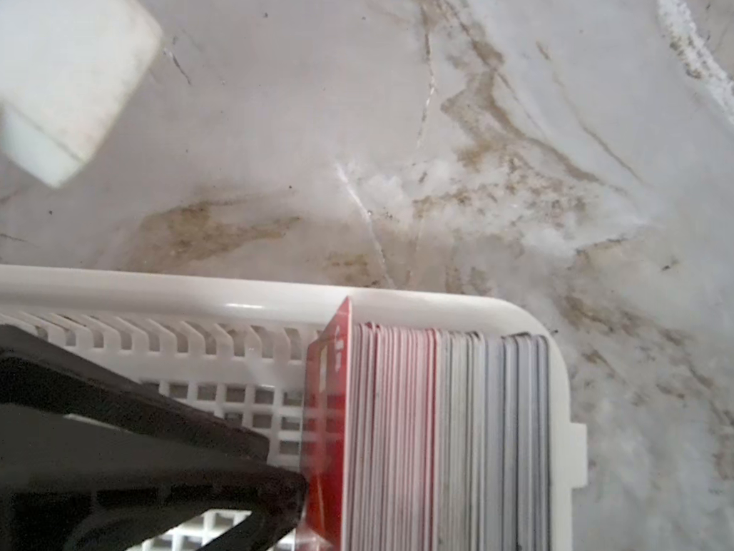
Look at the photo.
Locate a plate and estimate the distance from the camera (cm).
I don't see the plate anywhere in the frame.
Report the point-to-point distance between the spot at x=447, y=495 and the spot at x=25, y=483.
7.7 cm
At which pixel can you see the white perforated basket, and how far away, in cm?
x=182, y=304, 12.3 cm
